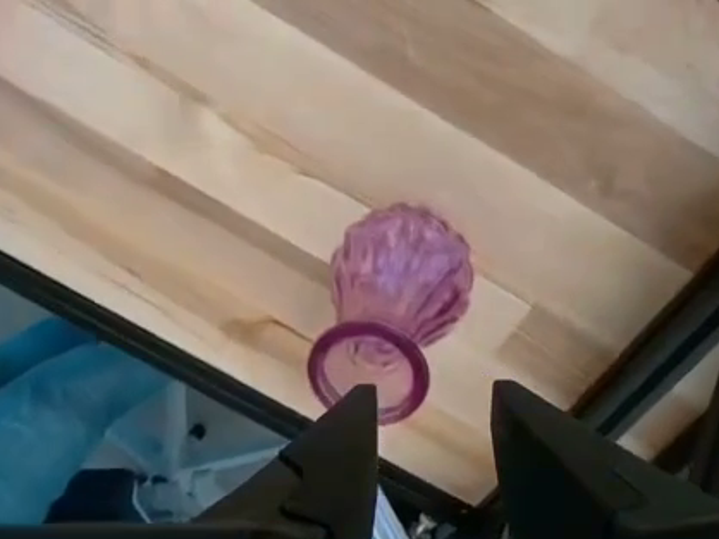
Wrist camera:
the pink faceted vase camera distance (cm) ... 20.5
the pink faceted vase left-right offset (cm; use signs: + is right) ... -0.3
